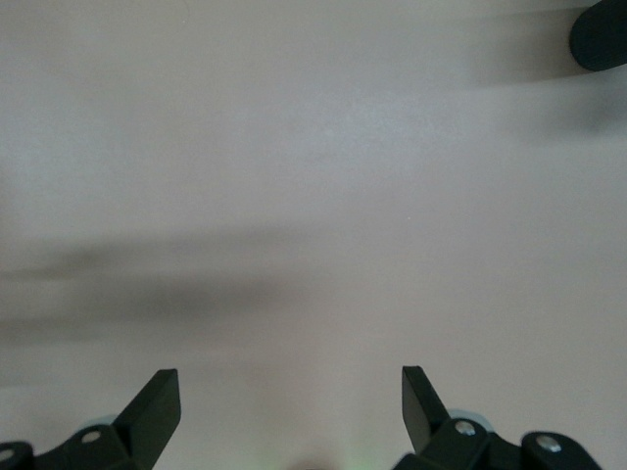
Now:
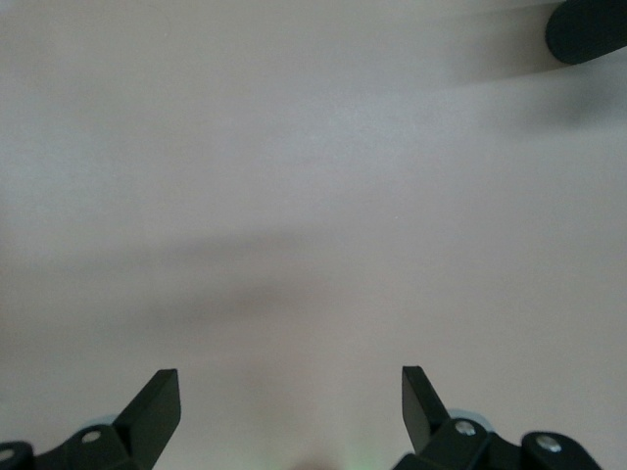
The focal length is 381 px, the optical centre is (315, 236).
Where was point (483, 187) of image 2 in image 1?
[498, 191]
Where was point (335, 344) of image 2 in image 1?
[341, 343]
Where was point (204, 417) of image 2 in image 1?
[205, 412]
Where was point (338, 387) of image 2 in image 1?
[342, 386]
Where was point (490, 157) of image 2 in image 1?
[506, 161]
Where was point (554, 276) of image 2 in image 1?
[564, 284]
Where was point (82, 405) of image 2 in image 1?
[82, 395]
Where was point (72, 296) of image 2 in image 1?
[76, 283]
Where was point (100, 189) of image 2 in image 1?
[110, 176]
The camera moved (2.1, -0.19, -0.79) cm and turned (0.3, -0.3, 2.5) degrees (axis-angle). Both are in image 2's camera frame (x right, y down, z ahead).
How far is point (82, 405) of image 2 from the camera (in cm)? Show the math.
Match in image 1: (82, 395)
Lens distortion: small
Without the rotation = (82, 395) rotated by (-0.3, 0.3, -2.5) degrees = (91, 407)
Disparity in x = 91 − 82 = 9 px, too small to triangulate
Depth by eye ≈ 66.6 cm
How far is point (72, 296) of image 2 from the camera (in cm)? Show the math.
Match in image 1: (76, 283)
Lens distortion: small
Without the rotation = (76, 283) rotated by (-0.3, 0.3, -2.5) degrees = (81, 295)
Disparity in x = 81 − 72 = 9 px, too small to triangulate
Depth by eye ≈ 63.3 cm
